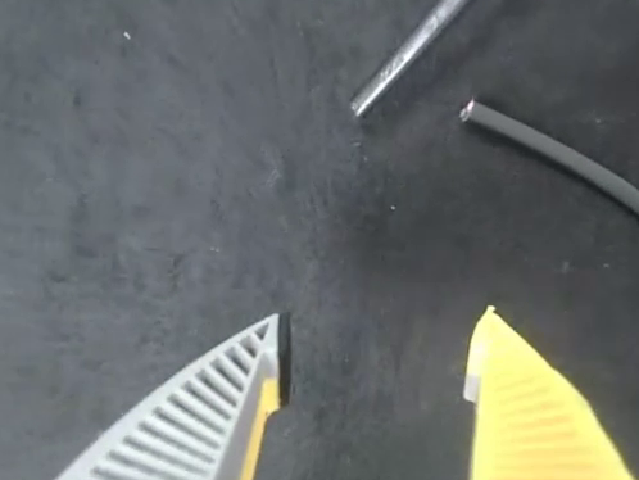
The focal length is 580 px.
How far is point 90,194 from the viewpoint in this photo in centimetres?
14.7

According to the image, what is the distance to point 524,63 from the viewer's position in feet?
0.443

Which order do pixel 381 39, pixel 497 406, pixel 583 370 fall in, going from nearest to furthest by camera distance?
pixel 497 406
pixel 381 39
pixel 583 370

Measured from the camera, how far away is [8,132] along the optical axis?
0.143m

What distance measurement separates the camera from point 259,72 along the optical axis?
13.7 centimetres

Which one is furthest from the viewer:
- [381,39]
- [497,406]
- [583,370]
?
[583,370]

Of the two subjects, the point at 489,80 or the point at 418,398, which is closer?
the point at 489,80

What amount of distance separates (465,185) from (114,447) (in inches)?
3.82

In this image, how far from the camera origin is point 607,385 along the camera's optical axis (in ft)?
0.512

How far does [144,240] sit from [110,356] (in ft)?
0.114

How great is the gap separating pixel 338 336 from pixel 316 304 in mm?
11

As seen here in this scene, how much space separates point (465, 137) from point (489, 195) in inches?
0.61

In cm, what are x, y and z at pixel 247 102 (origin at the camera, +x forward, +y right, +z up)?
(13.9, -1.7, 3.3)

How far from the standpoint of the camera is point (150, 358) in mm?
158

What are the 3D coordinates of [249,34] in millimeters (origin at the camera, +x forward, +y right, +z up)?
(135, -16, 47)

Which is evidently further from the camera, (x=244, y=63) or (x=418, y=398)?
(x=418, y=398)

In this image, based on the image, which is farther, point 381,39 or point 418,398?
point 418,398

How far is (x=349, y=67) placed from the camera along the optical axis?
13.6 centimetres

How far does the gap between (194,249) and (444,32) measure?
8.0 cm

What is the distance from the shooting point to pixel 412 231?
14.6 centimetres

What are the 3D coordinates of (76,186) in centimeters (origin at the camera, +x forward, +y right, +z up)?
(14.6, -6.1, 1.3)

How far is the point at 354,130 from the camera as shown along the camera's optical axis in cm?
14.0

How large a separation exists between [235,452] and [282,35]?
91 mm
